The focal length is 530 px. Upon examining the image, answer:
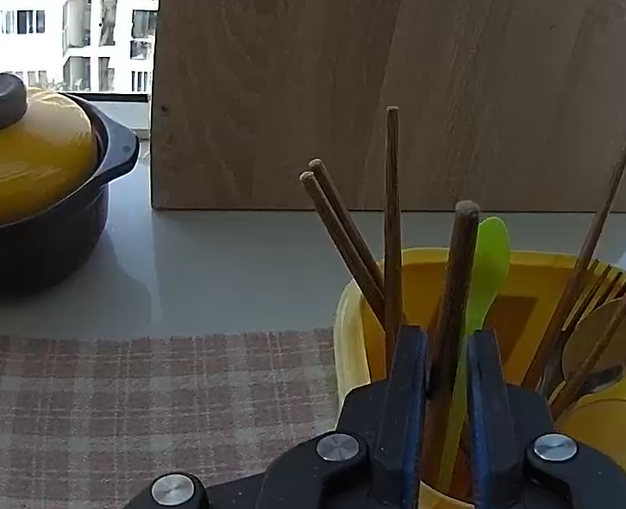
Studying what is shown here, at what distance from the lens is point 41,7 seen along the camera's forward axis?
0.412m

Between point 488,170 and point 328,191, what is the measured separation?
34.1 cm

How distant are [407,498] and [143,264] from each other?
32.9 cm

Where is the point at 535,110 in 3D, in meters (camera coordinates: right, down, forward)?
(0.193, -0.127, 0.424)

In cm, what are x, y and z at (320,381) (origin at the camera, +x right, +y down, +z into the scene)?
(0.2, 7.7, 31.9)

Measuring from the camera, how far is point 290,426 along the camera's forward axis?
293mm

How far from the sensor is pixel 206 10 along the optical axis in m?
0.331

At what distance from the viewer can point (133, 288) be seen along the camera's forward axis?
352 millimetres

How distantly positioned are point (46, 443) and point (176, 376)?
0.300 feet

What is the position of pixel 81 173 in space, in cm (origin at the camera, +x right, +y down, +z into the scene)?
(-15.1, -4.7, 31.5)

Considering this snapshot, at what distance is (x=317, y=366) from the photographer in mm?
326

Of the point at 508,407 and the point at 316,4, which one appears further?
the point at 316,4

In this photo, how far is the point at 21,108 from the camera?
294mm

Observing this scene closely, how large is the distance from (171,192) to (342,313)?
10.62 inches

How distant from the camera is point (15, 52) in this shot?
1.423 feet

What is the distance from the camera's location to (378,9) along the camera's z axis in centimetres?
35.1

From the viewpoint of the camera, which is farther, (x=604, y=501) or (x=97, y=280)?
(x=97, y=280)

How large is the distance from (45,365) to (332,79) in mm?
279

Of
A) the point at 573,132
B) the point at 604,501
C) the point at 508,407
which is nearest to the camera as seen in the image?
the point at 604,501

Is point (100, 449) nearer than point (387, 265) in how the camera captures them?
No

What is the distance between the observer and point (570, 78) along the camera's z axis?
16.09 inches

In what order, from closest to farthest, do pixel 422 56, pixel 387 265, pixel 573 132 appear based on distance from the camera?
pixel 387 265
pixel 422 56
pixel 573 132

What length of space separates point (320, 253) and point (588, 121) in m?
0.282
